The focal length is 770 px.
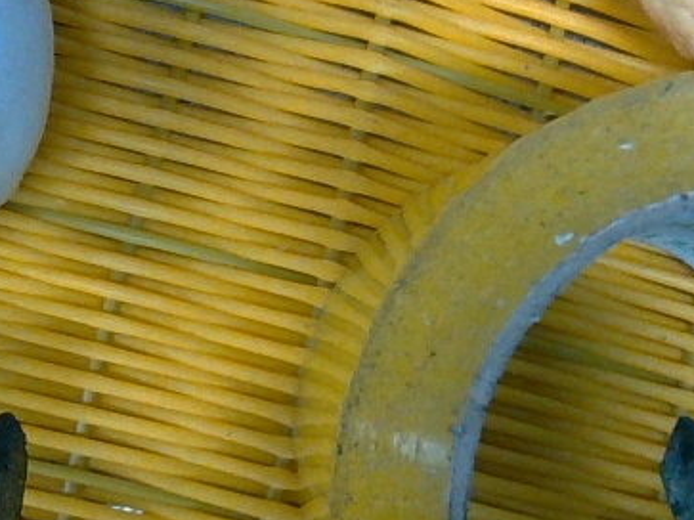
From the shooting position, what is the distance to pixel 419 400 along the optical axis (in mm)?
89

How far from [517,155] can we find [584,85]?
6.6cm

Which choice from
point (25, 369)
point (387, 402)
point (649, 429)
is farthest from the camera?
point (649, 429)

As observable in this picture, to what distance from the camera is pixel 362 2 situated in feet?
0.469

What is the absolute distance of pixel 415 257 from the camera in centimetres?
9.0

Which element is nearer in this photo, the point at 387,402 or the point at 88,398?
the point at 387,402

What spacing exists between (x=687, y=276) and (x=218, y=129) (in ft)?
0.301

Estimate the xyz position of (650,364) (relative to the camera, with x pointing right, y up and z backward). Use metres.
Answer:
(0.056, -0.020, -0.148)

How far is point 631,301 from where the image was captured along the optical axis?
14.9 centimetres

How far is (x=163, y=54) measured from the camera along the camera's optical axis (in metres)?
0.136

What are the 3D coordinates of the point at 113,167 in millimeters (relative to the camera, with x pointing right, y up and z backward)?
(-41, 16, -133)

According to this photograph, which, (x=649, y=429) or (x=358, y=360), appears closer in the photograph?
(x=358, y=360)

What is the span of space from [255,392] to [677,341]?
80 mm

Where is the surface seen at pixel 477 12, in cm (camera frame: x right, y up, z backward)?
(2.4, 4.6, -14.8)

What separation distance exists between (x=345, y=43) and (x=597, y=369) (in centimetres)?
7.7

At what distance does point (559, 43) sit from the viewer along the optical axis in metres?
0.150

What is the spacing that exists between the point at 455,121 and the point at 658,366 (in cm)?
5.9

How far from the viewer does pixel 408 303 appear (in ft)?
0.294

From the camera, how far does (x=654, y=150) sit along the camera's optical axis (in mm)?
96

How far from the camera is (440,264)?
3.57 inches

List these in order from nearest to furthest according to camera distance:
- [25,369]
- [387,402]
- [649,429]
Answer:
1. [387,402]
2. [25,369]
3. [649,429]

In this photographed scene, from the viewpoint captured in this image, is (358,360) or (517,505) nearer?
(358,360)

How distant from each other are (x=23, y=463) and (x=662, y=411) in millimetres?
115
